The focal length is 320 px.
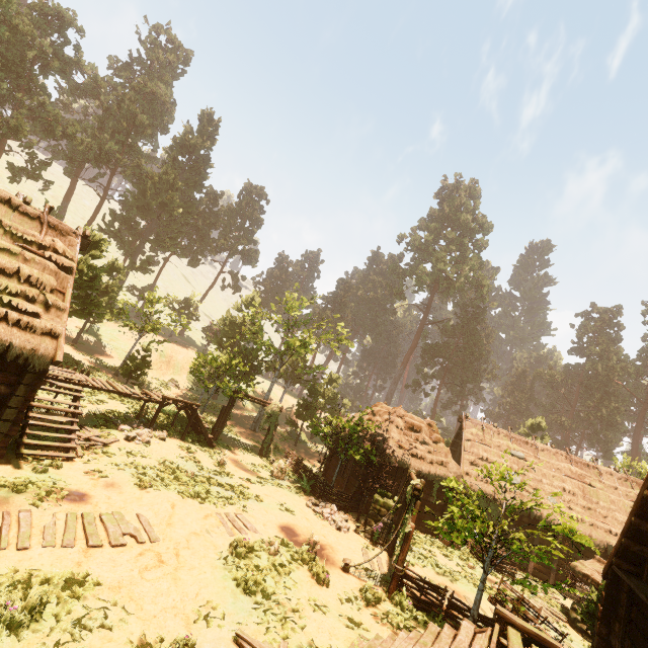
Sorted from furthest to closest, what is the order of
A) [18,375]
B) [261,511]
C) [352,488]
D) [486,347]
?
[486,347]
[352,488]
[261,511]
[18,375]

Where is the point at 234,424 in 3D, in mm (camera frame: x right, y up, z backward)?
(-8055, -9056, -29125)

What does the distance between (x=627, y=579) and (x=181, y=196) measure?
5873 centimetres

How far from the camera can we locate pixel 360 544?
46.2 feet

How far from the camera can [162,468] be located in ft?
43.6

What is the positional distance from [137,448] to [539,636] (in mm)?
14462

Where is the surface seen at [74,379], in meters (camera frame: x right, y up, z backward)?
(-10.35, -2.29, -13.44)

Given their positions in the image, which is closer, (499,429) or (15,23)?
(499,429)

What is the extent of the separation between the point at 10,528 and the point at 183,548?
393 cm

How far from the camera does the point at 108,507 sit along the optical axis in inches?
378

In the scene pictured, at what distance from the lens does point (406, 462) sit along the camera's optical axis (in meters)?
18.9

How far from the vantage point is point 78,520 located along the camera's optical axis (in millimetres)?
8508

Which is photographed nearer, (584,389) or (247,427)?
(247,427)

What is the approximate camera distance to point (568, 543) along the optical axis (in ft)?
63.2

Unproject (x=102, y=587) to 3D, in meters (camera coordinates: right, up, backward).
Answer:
(-4.61, -5.50, -6.76)

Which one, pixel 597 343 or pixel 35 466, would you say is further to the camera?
pixel 597 343

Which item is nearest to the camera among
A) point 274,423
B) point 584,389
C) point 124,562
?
point 124,562

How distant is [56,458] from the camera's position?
444 inches

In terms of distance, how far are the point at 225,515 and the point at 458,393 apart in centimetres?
5239

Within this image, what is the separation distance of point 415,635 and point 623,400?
6240cm

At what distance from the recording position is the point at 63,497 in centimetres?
918

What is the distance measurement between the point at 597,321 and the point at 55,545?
7178 centimetres

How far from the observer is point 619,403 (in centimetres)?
5062
